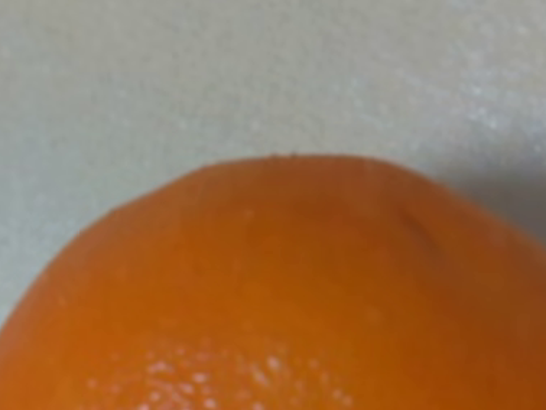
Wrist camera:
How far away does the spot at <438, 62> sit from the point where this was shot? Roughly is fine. 16 cm
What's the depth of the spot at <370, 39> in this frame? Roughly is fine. 15 cm
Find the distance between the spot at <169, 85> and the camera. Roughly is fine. 16 cm
